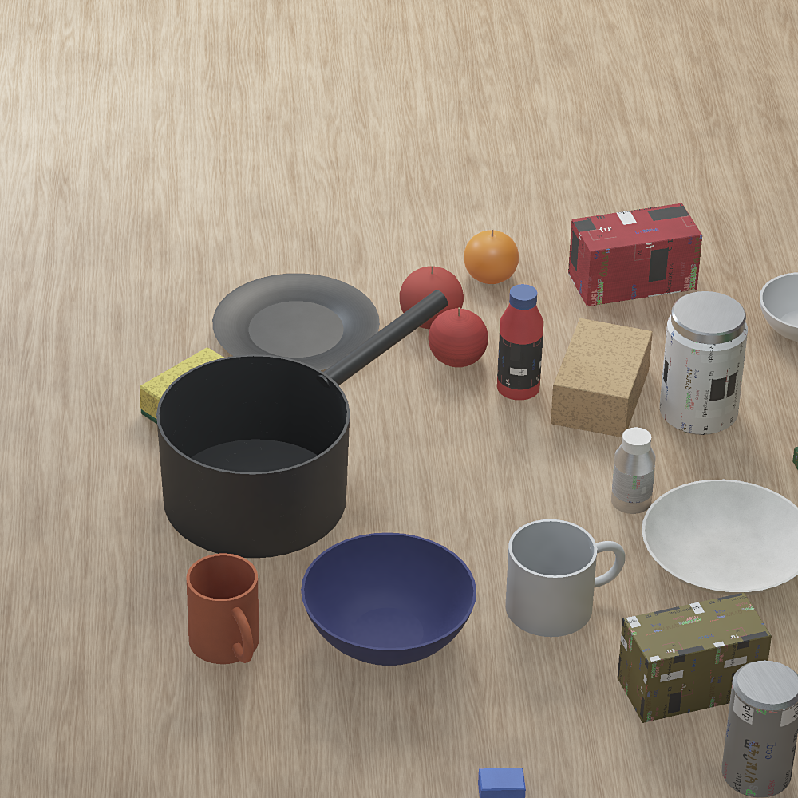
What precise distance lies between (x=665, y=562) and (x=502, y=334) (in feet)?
1.14

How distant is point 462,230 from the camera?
3.38 m

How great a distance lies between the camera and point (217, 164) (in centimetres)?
348.0

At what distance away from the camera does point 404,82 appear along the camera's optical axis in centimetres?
363.9

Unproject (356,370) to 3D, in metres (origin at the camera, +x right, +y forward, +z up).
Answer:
(-0.045, 2.975, 0.030)

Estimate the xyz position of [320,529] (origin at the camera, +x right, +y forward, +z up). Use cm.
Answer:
(-8.2, 291.7, -13.5)

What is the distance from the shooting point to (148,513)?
295.4 cm

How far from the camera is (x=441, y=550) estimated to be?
282.9 cm

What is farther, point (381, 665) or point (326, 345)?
point (326, 345)

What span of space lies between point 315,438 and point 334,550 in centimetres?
22.2

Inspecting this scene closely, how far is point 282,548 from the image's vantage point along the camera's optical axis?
2.90 meters

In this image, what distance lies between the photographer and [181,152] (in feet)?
11.49

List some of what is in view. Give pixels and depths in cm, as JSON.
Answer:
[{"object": "jar", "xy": [703, 363], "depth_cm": 300.7}]

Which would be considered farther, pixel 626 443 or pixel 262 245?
pixel 262 245

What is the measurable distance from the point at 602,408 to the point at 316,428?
0.31m

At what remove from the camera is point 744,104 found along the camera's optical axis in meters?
3.61

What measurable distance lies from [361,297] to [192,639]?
60.6 centimetres
